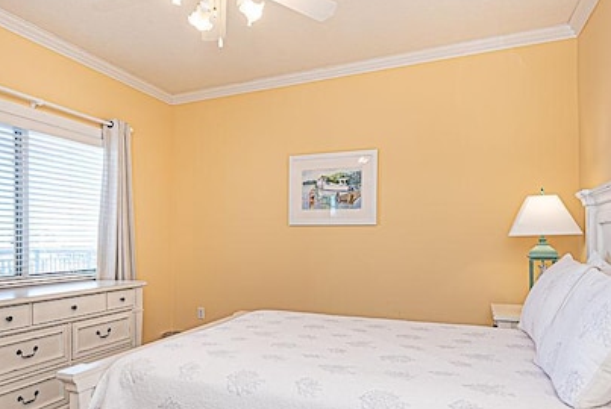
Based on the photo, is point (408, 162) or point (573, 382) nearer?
point (573, 382)

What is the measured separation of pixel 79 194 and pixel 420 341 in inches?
109

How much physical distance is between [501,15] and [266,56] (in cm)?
165

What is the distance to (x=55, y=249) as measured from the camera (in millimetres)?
3289

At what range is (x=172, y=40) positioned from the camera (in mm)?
3392

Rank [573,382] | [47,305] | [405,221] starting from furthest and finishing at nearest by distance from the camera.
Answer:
1. [405,221]
2. [47,305]
3. [573,382]

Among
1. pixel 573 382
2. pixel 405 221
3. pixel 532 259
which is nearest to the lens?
pixel 573 382

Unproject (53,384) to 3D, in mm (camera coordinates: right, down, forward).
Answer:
(-1530, 1091, 2619)

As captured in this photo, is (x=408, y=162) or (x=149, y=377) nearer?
(x=149, y=377)

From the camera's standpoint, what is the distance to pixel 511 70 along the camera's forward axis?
143 inches

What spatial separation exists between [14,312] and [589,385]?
257cm

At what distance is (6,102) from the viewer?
2885 mm

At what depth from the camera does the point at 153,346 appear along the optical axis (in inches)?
76.8

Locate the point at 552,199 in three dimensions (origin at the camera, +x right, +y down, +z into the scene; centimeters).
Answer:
(151, -2, 310)

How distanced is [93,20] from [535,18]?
2934mm

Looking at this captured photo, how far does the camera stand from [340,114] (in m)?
4.07

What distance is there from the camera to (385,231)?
3.87m

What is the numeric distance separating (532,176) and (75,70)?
3.47m

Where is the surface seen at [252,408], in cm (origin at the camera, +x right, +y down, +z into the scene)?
(-18, 68, 151)

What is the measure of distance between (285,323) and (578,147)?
2.40 metres

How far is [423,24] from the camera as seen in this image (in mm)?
3363

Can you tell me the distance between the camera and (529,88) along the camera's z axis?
360 cm
